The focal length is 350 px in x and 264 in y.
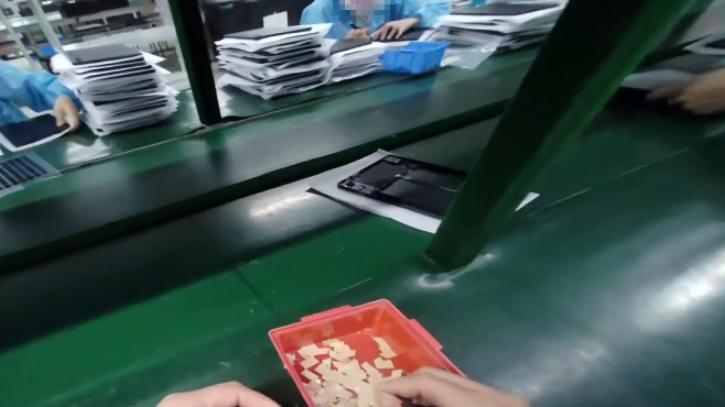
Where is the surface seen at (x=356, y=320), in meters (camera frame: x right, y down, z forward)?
(0.000, 0.164, 0.373)

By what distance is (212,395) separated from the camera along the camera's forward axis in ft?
0.56

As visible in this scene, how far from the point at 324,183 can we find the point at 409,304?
0.34m

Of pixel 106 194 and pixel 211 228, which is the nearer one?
pixel 211 228

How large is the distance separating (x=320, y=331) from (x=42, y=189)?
2.460 feet

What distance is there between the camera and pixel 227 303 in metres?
0.38

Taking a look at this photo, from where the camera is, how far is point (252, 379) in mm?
290

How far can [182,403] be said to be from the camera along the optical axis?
0.16 m

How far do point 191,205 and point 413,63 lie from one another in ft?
2.82

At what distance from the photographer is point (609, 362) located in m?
0.39

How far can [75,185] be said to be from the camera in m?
0.70

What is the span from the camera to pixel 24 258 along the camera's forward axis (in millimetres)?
389

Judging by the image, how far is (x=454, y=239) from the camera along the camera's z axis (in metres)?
0.44

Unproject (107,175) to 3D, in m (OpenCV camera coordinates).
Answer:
(-0.596, -0.114, 0.754)

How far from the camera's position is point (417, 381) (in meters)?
0.22

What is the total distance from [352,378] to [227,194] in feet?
1.43

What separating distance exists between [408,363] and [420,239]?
240mm

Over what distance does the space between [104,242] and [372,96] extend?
904 mm

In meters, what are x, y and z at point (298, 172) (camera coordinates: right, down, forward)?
(-0.114, -0.075, 0.664)
